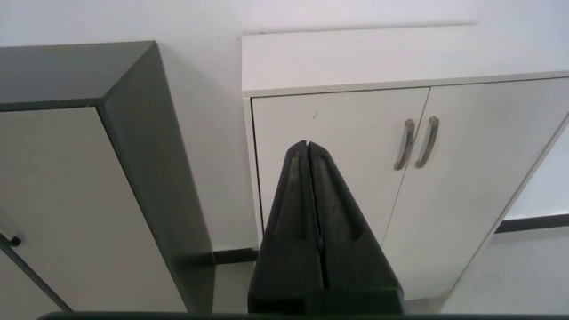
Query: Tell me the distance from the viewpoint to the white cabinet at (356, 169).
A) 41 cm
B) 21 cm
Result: A
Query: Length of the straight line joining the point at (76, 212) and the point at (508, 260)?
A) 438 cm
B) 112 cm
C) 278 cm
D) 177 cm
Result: B
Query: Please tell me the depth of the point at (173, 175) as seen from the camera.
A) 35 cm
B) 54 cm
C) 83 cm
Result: B
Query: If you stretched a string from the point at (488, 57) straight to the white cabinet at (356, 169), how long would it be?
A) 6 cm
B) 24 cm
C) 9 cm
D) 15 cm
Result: B
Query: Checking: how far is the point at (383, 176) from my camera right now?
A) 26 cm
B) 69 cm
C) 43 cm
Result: C
